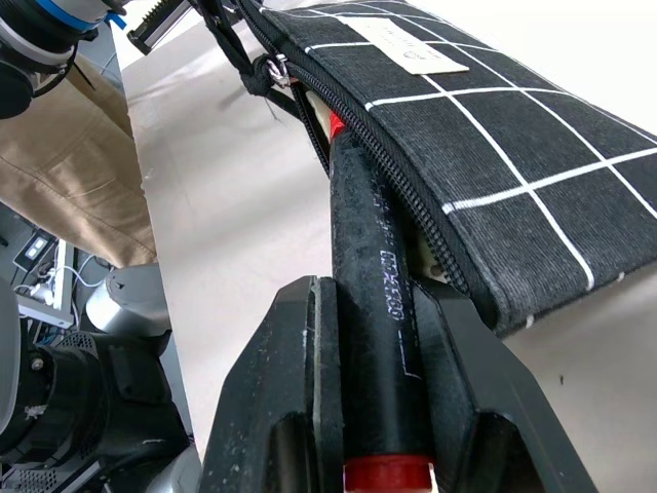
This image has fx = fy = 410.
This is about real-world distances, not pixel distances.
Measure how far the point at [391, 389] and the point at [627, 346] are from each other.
Approximately 12.2 cm.
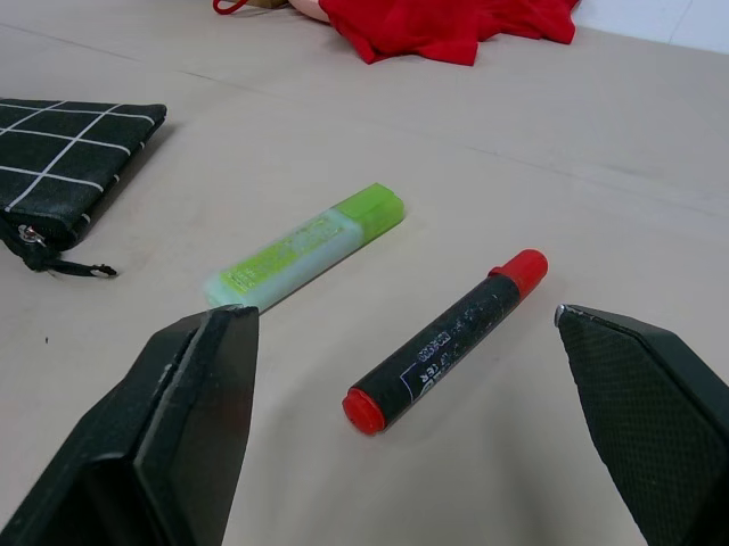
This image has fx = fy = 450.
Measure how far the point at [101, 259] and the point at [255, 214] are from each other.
Approximately 7.8 cm.
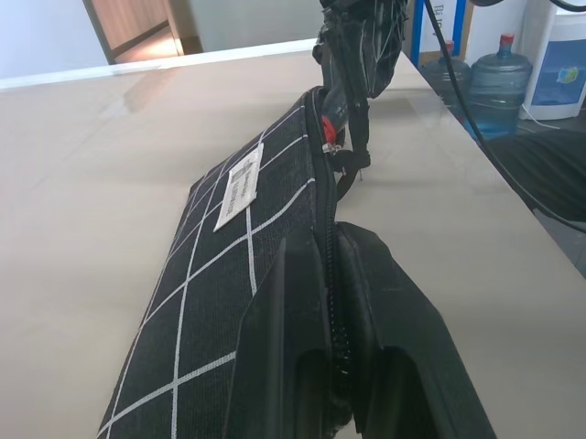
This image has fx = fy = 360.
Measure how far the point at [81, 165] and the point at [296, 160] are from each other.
Approximately 33.1 cm.
